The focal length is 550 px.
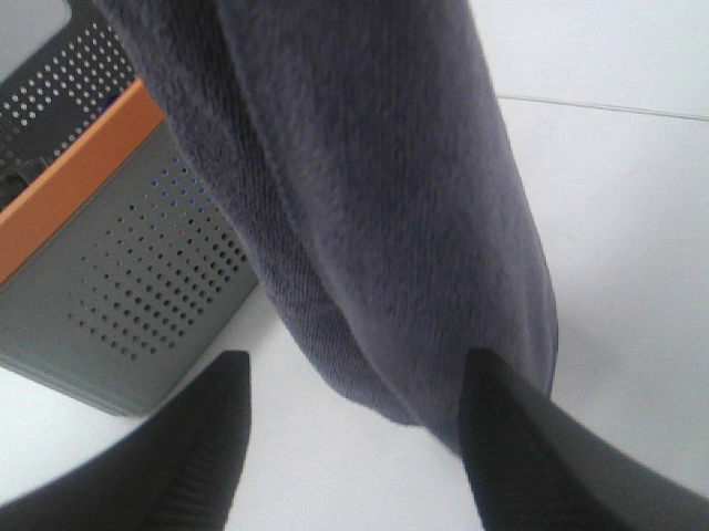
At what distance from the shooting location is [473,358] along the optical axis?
11.3 centimetres

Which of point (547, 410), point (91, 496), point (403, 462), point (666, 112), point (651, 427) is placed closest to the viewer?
point (91, 496)

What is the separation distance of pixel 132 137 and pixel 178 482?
25.5cm

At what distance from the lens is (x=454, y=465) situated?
0.322 metres

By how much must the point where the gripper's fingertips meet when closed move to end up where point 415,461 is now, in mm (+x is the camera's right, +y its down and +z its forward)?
(36, 97, 211)

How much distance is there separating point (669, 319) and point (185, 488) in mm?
327

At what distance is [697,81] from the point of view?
42.3 cm

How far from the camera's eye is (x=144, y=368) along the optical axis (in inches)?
14.85

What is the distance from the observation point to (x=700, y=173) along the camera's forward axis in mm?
378

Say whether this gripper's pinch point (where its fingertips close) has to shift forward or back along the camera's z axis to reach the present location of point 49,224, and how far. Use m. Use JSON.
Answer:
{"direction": "forward", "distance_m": 0.155}

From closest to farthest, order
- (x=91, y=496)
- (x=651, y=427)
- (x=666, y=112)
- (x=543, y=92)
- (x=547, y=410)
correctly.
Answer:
1. (x=91, y=496)
2. (x=547, y=410)
3. (x=651, y=427)
4. (x=666, y=112)
5. (x=543, y=92)

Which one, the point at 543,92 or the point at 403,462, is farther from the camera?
the point at 543,92

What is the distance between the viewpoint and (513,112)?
0.475 meters

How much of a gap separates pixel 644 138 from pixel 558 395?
0.209 meters

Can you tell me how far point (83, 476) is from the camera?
0.072 meters

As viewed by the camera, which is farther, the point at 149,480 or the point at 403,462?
the point at 403,462

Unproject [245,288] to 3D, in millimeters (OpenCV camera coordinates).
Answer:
(-85, 32, 429)

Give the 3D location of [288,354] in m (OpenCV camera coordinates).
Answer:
(-0.049, 0.079, 0.407)

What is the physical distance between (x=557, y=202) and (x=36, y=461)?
44.3 centimetres

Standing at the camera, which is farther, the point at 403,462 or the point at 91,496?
the point at 403,462

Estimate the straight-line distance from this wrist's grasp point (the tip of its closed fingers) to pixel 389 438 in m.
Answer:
0.242

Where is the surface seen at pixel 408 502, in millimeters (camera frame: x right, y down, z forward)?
(31, 147, 320)

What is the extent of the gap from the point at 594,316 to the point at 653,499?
11.88 inches

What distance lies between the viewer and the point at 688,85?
424 millimetres

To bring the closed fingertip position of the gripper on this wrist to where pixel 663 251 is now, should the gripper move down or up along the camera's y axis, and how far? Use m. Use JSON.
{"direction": "up", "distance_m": 0.028}

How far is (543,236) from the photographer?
1.287 ft

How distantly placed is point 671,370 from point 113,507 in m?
0.325
